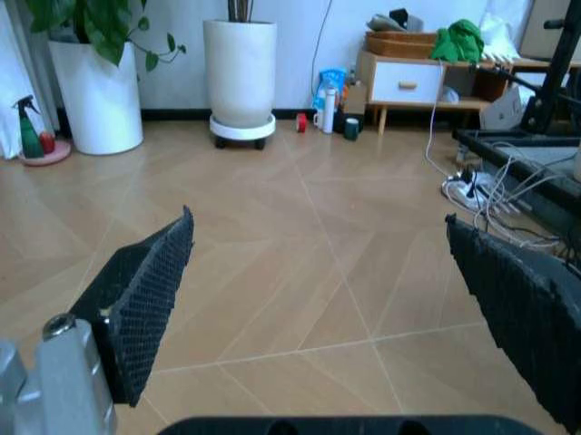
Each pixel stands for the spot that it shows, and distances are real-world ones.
Question: Let me check the distance from the point at 319,47 to the point at 241,331. Reply in plain English.
Answer: 5.6 feet or so.

Question: Let me check the distance from the point at 362,135 to the point at 490,222. Reply in plain English.
Answer: 3.1 feet or so.

Question: Let me check the distance from the point at 102,58 to the point at 329,105. Reply in plain English.
Answer: 4.2 feet or so.

Question: The point at 98,41: more than 2 feet from the lens or not?
Answer: yes

Question: Out of the point at 490,222 and the point at 319,47, which one is the farther away? Reply in plain English.
Answer: Looks like the point at 319,47.

Question: Is the separation between the point at 362,135 and the camera under 3 feet?
Answer: no

Question: Which one is closer to the lens, the point at 329,105 or the point at 241,331, in this image? Reply in plain English.
Answer: Should be the point at 241,331.

